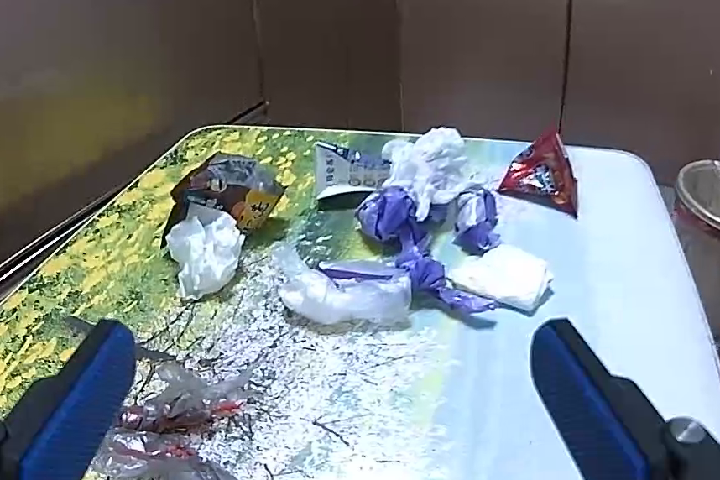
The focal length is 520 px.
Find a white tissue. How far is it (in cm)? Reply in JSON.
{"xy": [204, 242], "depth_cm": 39.7}
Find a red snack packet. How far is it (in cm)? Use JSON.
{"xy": [540, 174], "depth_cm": 47.0}
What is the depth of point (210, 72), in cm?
73.8
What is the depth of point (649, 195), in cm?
45.9
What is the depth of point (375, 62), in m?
1.233
